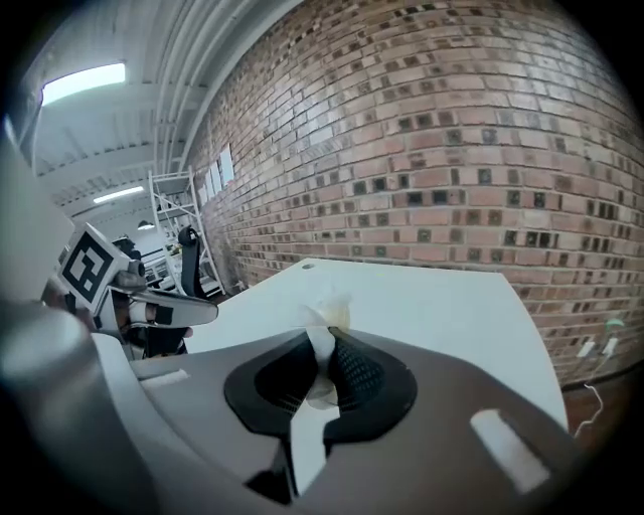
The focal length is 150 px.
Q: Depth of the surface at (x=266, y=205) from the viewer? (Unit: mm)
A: 861 mm.
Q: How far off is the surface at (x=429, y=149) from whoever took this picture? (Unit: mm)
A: 346 mm.
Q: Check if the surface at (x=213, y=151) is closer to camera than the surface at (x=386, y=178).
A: No.
